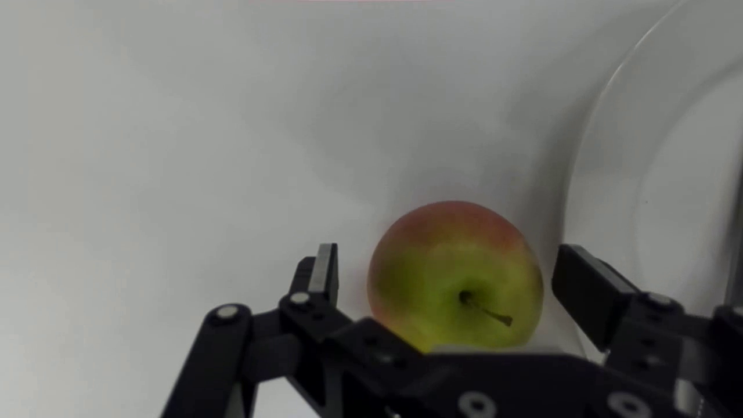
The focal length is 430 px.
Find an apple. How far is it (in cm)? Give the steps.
Pixel: (440, 260)
Edges: (367, 277), (541, 274)
Size in pixels = √((541 - 367)² + (277 - 274)²) = 174 px
Physical size ≈ 6.7 cm
Depth = focal length × physical size / size in pixels = 430 × 6.7 / 174 = 16.6 cm
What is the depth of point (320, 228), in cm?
21.0
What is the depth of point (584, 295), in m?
0.14
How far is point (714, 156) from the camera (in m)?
0.21
